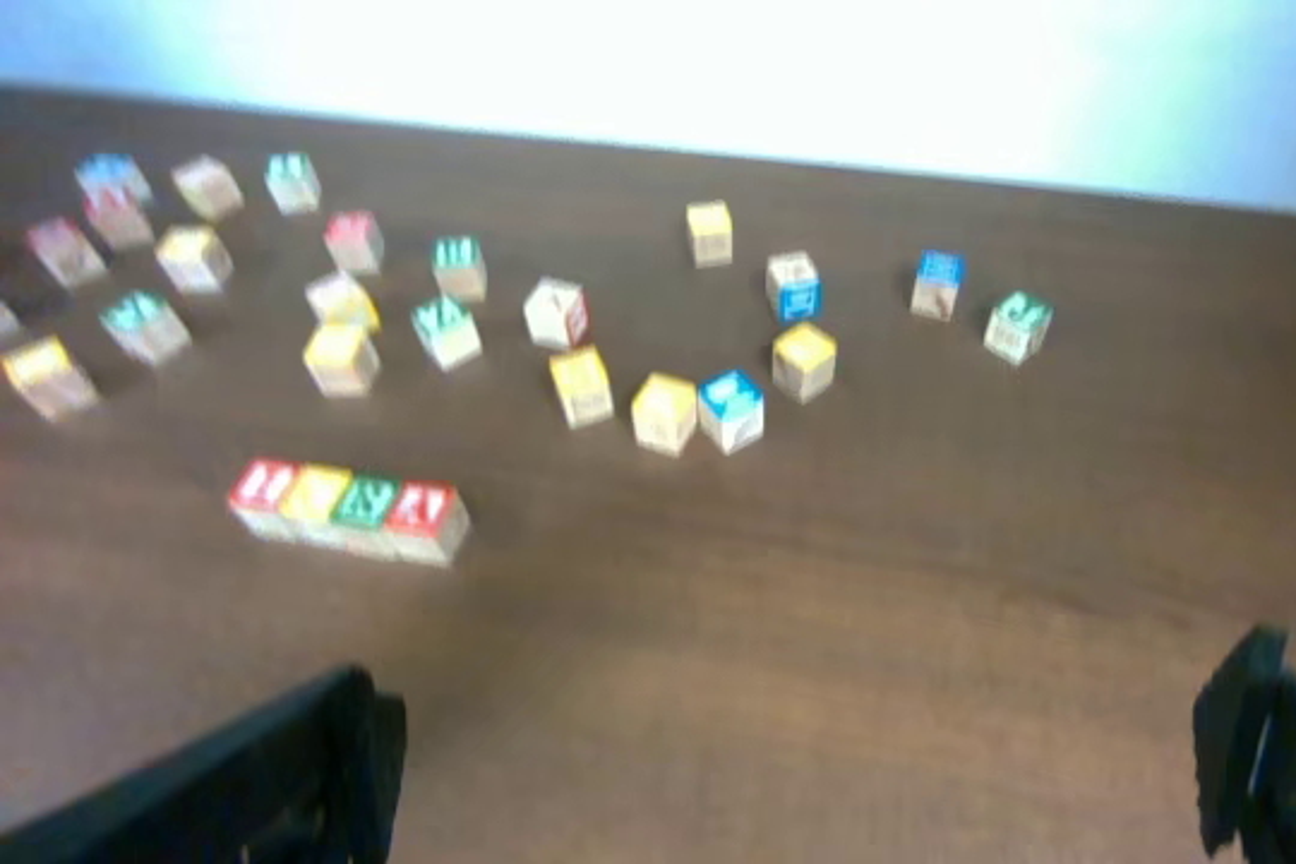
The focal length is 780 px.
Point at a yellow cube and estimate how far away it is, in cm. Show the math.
Pixel: (579, 370)
Edges: (571, 351), (594, 420)
Size in pixels = √((594 - 571)² + (420 - 351)²) = 73 px
Actual size ≈ 4.5 cm
Depth = focal length · actual size / size in pixels = 780 · 4.5 / 73 = 48.1 cm
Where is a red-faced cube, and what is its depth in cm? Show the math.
Pixel: (428, 517)
Edges: (410, 559), (446, 486)
Size in pixels = √((446 - 410)² + (559 - 486)²) = 81 px
Actual size ≈ 4.4 cm
Depth = focal length · actual size / size in pixels = 780 · 4.4 / 81 = 42.4 cm
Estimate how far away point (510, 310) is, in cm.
56.9
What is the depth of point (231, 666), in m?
0.388
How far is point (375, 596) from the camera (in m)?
0.414
